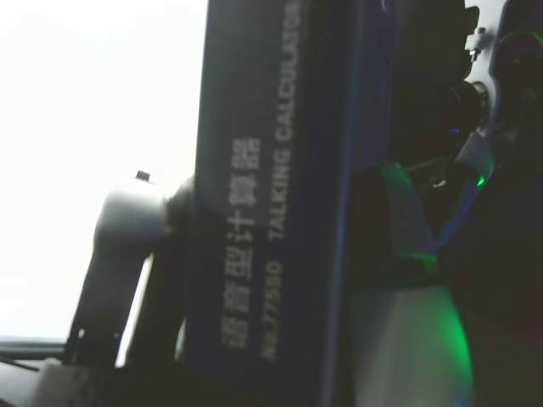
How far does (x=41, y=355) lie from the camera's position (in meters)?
0.300

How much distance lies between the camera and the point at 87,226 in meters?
0.305
